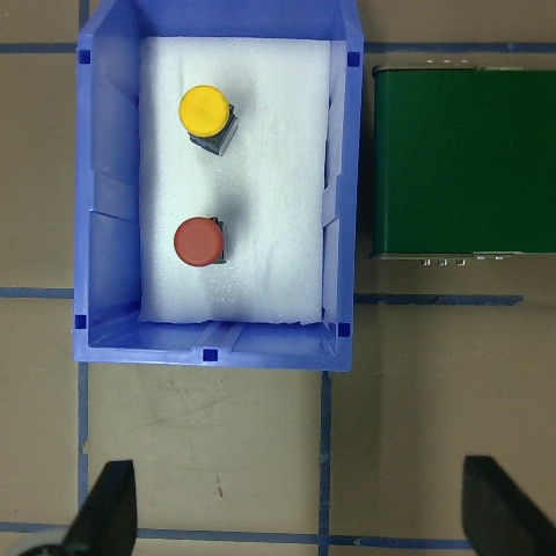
To land the fingertips on the red button located at <199, 240>, translate the gripper 0.056 meters to the left, 0.059 meters up and 0.259 meters forward.
Seen from the wrist camera, the yellow button located at <205, 107> is offset from the fingertips by 0.051 meters to the left.
In the gripper's forward direction, the gap from the tips to the yellow button located at <205, 107> measures 0.270 meters.
From the hand camera's perspective, the yellow button located at <205, 107> is offset from the gripper centerline by 0.160 meters up.
